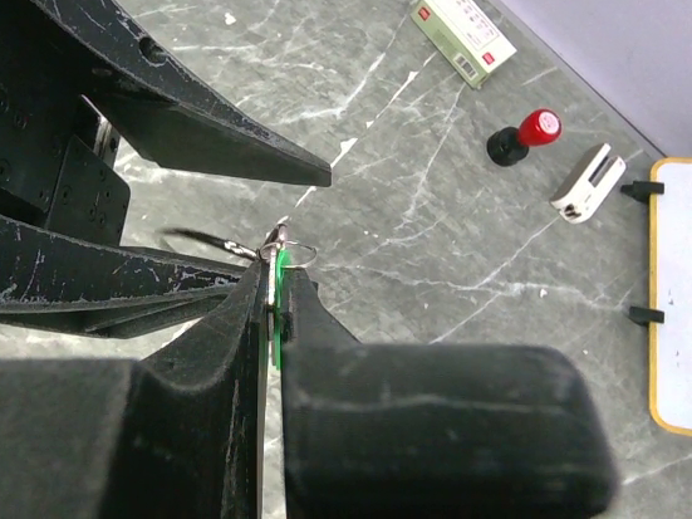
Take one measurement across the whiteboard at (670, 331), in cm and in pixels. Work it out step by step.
Actual size ~ 29.5 cm
Opposite edges: (670, 158), (670, 430)
Size in the image = 430 - 158 = 272 px
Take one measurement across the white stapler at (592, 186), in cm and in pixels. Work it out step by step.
Actual size ~ 4.4 cm
Opposite edges: (573, 171), (606, 196)
Size in the image = sqrt((606 - 573)**2 + (196 - 171)**2) = 41 px
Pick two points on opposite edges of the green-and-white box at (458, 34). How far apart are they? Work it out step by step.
Actual size ~ 6.1 cm
Opposite edges: (441, 50), (483, 13)
Size in the image = sqrt((483 - 441)**2 + (50 - 13)**2) = 56 px
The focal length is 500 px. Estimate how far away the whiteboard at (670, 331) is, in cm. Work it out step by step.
Distance = focal length * actual size / size in the image = 500 * 29.5 / 272 = 54.2 cm
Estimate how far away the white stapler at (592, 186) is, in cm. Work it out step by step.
Distance = focal length * actual size / size in the image = 500 * 4.4 / 41 = 53.7 cm
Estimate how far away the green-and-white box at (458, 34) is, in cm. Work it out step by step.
Distance = focal length * actual size / size in the image = 500 * 6.1 / 56 = 54.5 cm
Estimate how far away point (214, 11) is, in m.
0.506
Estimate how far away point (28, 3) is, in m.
0.117
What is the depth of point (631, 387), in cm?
52.5
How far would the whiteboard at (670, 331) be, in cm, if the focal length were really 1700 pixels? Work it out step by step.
Distance = focal length * actual size / size in the image = 1700 * 29.5 / 272 = 184.4 cm
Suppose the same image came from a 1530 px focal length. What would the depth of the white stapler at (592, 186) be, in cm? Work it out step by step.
Distance = focal length * actual size / size in the image = 1530 * 4.4 / 41 = 164.2 cm
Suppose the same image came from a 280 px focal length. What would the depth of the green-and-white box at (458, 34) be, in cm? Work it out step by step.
Distance = focal length * actual size / size in the image = 280 * 6.1 / 56 = 30.5 cm
